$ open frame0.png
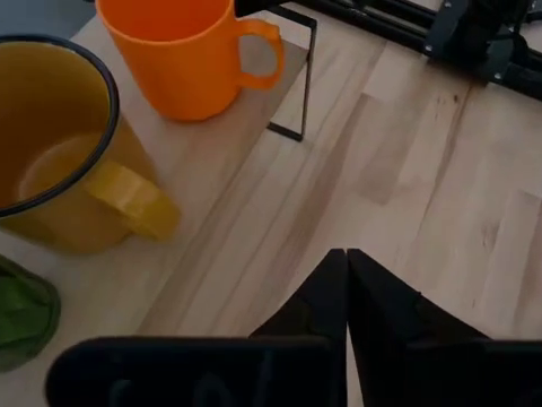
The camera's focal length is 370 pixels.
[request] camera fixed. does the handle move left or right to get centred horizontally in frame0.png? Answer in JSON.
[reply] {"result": "right"}
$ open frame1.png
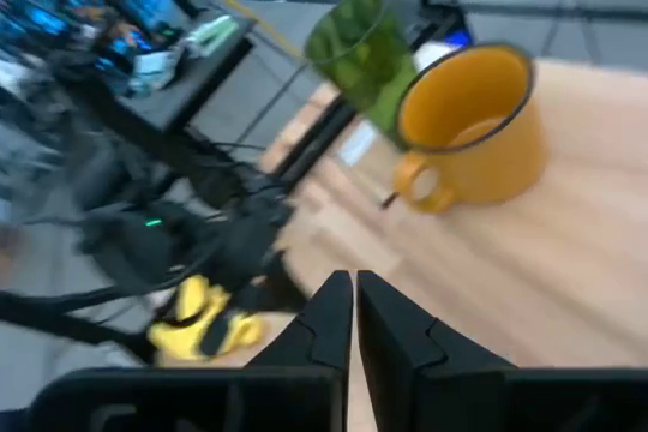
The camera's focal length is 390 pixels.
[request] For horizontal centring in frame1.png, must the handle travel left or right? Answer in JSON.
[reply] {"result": "left"}
